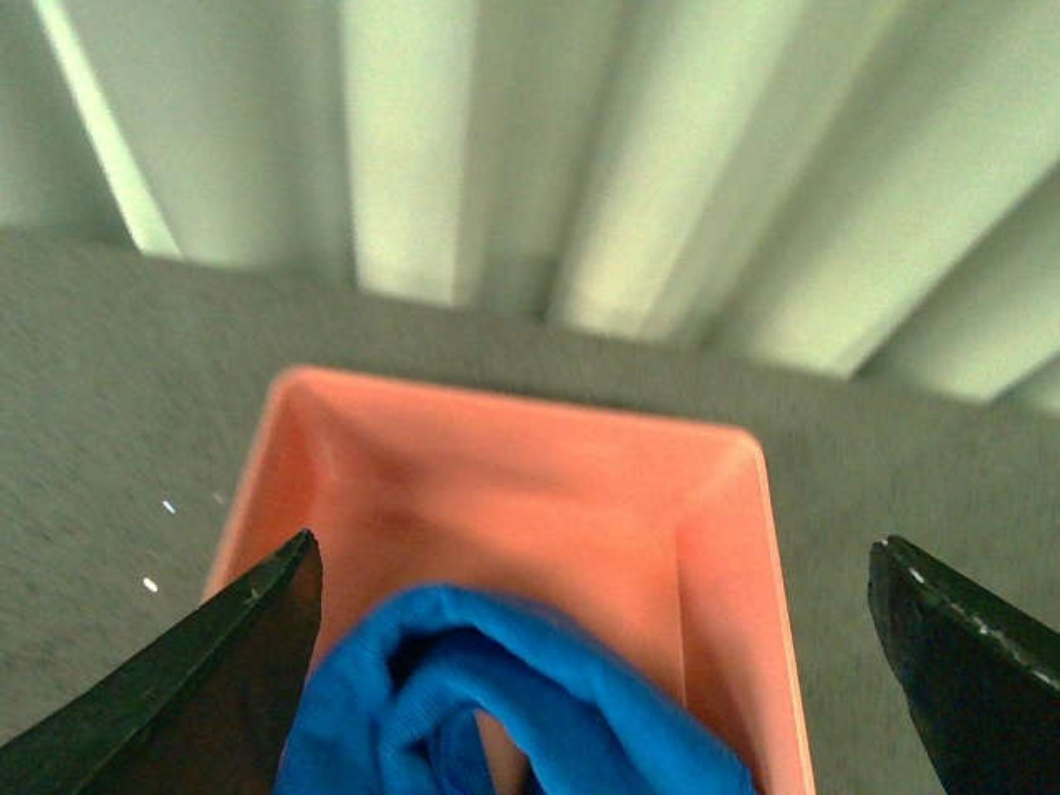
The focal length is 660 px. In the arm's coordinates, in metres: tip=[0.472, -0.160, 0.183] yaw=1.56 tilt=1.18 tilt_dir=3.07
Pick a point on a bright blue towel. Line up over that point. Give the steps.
Bright blue towel: at (497, 694)
Going straight down, the gripper lands at: (461, 776)
Offset right in the picture ≈ 0.009 m
Offset up in the picture ≈ 0.024 m
Picture right, in the arm's axes = (cos(yaw), sin(yaw)) = (cos(1.56), sin(1.56)) = (0.011, 1.000)
Picture up, in the arm's axes = (-sin(yaw), cos(yaw)) = (-1.000, 0.011)
Move = offset right · picture right + offset up · picture up = 0.009 · (0.011, 1.000) + 0.024 · (-1.000, 0.011) = (-0.024, 0.009) m
Target = tip + move = (0.472, -0.160) + (-0.024, 0.009) = (0.448, -0.151) m
Length of the move = √((-0.024)² + 0.009²) = 0.026 m
Lined up already (within 0.02 m)? 0.026 ≥ 0.02, so no
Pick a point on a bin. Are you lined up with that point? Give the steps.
Bin: at (547, 481)
Going straight down, the gripper lands at: (461, 776)
Offset right in the picture ≈ 0.040 m
Offset up in the picture ≈ 0.161 m
Picture right, in the arm's axes = (cos(yaw), sin(yaw)) = (cos(1.56), sin(1.56)) = (0.011, 1.000)
Picture up, in the arm's axes = (-sin(yaw), cos(yaw)) = (-1.000, 0.011)
Move = offset right · picture right + offset up · picture up = 0.040 · (0.011, 1.000) + 0.161 · (-1.000, 0.011) = (-0.161, 0.042) m
Target = tip + move = (0.472, -0.160) + (-0.161, 0.042) = (0.311, -0.118) m
Length of the move = √((-0.161)² + 0.042²) = 0.166 m
Lined up (within 0.02 m)? 0.166 ≥ 0.02, so no
